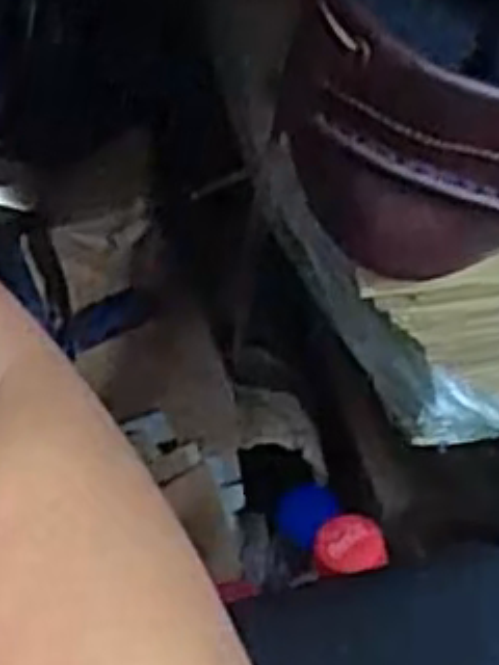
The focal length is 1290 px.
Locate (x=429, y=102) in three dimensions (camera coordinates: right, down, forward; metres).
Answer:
(0.049, -0.063, 0.353)

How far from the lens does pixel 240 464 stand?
2.249 feet

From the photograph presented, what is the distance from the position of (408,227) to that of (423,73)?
0.059 metres

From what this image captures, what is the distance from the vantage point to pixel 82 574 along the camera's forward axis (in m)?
0.240

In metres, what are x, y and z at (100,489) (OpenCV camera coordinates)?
(-0.029, 0.031, 0.251)

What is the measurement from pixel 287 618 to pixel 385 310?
0.343ft

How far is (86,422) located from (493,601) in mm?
160

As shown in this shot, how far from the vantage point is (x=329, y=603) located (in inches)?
14.77

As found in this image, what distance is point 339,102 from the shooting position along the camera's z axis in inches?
14.28

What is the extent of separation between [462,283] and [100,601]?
0.688ft

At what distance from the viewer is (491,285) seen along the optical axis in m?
0.414

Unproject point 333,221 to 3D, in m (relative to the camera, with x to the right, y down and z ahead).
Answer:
(0.026, -0.035, 0.404)

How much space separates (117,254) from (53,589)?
1.160ft

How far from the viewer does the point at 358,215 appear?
15.60 inches

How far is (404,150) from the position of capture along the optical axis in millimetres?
369

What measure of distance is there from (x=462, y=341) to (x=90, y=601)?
0.212m

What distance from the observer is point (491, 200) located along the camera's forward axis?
376 mm

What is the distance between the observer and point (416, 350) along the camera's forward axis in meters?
0.416
